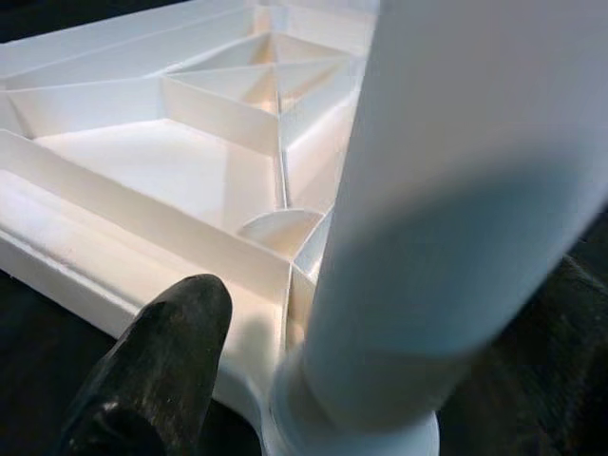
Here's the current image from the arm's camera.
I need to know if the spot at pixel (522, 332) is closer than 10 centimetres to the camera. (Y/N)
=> Y.
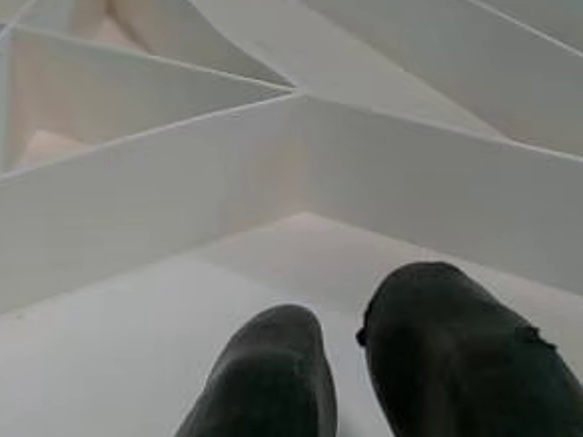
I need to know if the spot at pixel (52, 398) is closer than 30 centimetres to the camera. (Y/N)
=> Y.
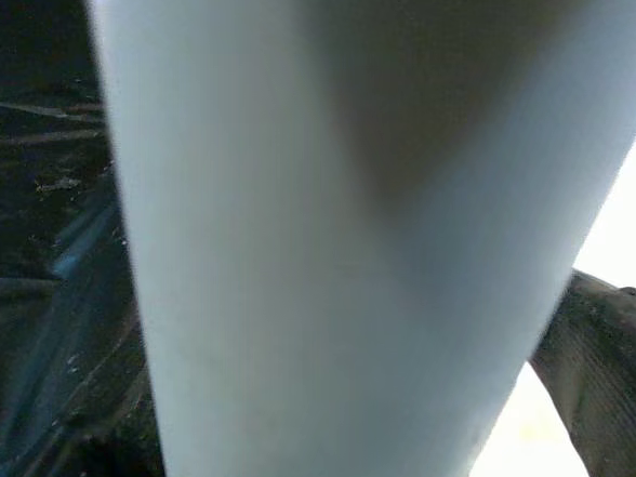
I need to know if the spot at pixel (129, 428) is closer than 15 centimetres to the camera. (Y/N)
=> Y.
